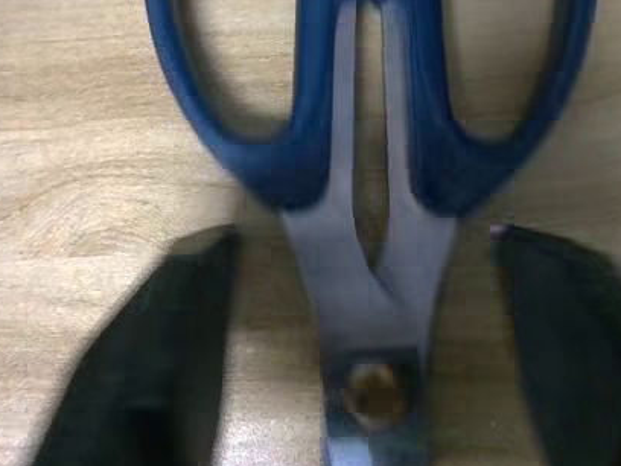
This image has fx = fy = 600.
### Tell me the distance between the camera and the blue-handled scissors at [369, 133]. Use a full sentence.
From the look of it, the blue-handled scissors at [369, 133] are 0.109 metres from the camera.

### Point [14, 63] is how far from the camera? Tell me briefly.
The picture puts point [14, 63] at a depth of 0.114 metres.

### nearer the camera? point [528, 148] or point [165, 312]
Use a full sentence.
Checking point [528, 148] against point [165, 312], the one with less depth is point [165, 312].

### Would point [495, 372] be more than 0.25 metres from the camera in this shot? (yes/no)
No.

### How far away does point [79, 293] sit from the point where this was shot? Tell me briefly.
The distance from the camera to point [79, 293] is 0.113 metres.

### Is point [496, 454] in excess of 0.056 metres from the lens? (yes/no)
Yes.

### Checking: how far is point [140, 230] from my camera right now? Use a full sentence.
Relative to the camera, point [140, 230] sits at a depth of 0.113 metres.

